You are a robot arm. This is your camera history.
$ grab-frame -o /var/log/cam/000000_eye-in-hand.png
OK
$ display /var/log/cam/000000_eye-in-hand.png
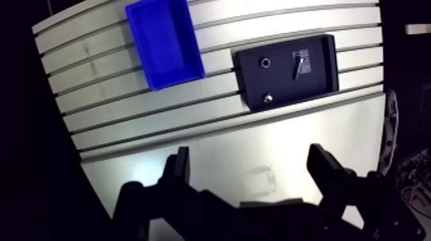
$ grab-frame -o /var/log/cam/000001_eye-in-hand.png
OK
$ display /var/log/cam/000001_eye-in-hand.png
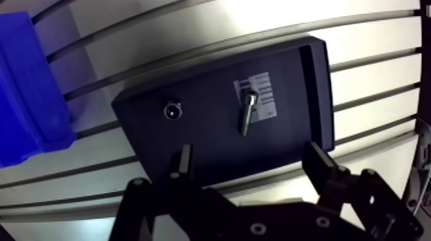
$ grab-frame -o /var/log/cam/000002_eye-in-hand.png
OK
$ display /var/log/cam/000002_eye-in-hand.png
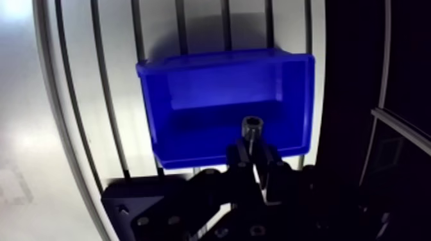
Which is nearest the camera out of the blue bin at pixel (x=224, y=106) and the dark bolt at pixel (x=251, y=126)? The dark bolt.
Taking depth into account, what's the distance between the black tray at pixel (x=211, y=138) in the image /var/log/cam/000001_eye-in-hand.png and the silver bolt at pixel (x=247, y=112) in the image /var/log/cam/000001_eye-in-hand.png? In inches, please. Around 2.0 in.
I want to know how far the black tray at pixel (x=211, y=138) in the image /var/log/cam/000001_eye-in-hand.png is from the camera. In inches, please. Around 10.6 in.
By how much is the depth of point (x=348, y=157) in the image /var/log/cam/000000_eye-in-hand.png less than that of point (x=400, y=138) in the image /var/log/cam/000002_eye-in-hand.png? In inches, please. 33.5 in.
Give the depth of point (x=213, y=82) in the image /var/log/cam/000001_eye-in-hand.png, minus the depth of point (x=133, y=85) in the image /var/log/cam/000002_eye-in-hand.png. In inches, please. -1.7 in.
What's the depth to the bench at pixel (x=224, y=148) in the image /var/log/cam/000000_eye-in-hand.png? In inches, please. Around 21.7 in.
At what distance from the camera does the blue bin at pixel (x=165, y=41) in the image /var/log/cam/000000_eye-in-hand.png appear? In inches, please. Around 18.1 in.
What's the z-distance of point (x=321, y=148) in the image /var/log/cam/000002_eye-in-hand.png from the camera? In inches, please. Around 56.2 in.
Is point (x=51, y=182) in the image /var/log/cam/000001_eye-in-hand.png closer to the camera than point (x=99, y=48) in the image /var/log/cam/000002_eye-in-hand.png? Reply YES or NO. NO.
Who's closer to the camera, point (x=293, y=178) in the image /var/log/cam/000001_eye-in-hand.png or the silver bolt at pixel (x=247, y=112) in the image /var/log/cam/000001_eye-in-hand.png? The silver bolt at pixel (x=247, y=112) in the image /var/log/cam/000001_eye-in-hand.png.
